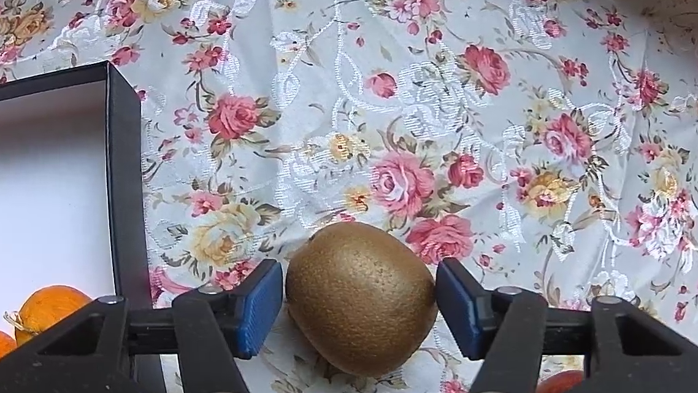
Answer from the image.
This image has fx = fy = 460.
A grasp on the kiwi requires a jaw opening of about 50 millimetres.
Measured in 3D, the distance from the kiwi located at x=357, y=290 to the mandarin located at x=50, y=304 is 115 millimetres.
Relative to the camera, the kiwi sits at a depth of 135 millimetres.
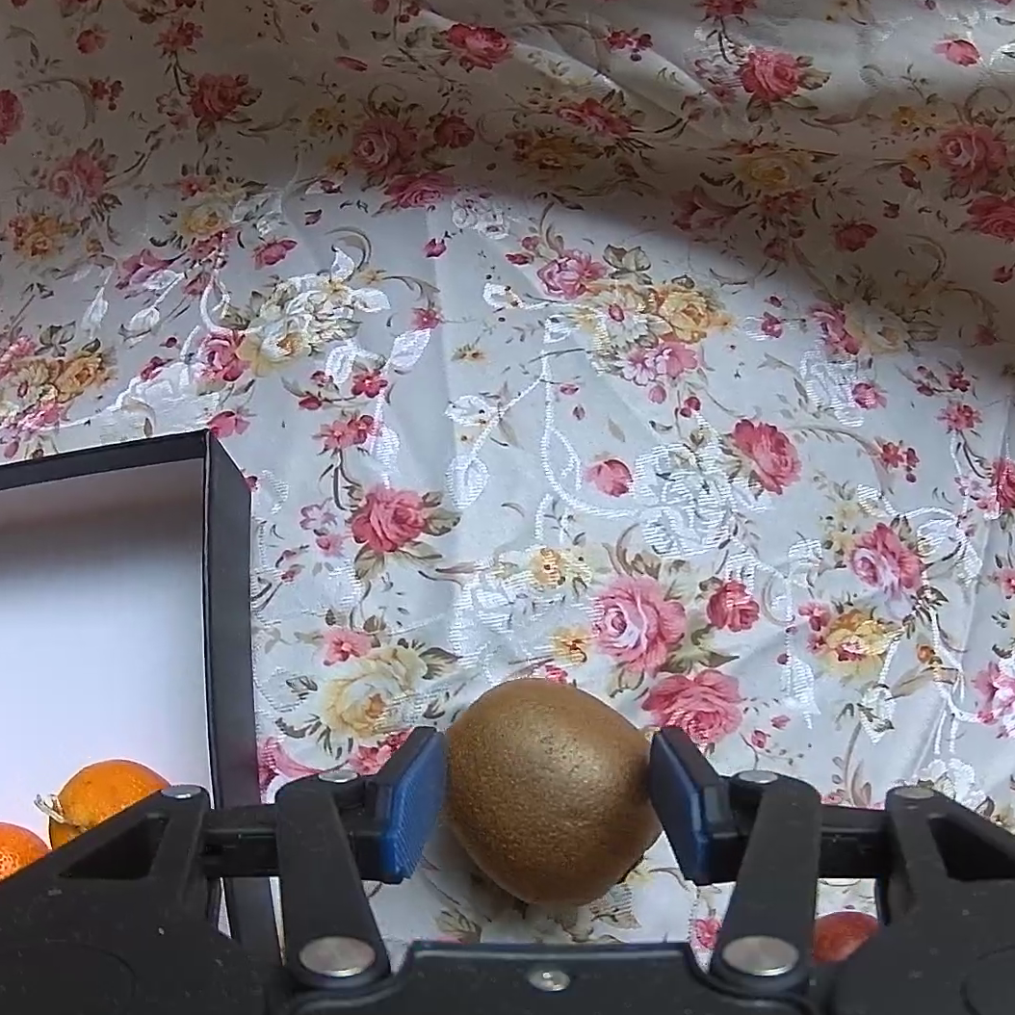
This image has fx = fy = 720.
Measured in 3D, the distance from the box located at x=55, y=615 to the kiwi located at x=547, y=807 is 165 millimetres.
Relative to the camera, the kiwi located at x=547, y=807 sits at a depth of 138 millimetres.
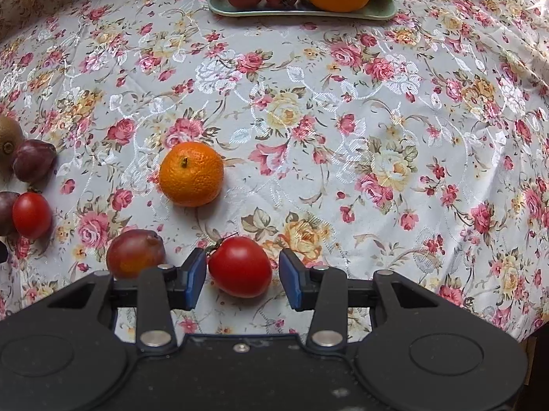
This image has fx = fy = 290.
Measured in 3D, the distance from the tomato located at x=240, y=268 to the pale green tray located at x=382, y=8 is 266 millimetres.
Relative to the camera, the pale green tray sits at a depth of 223 millimetres.
